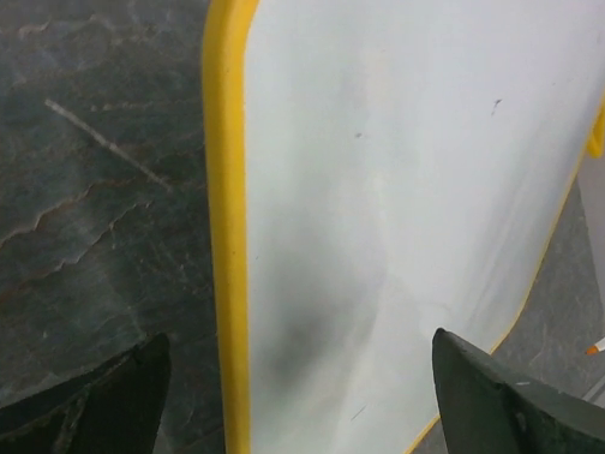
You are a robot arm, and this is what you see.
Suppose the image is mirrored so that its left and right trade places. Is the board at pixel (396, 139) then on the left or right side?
left

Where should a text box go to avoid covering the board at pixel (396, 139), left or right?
left

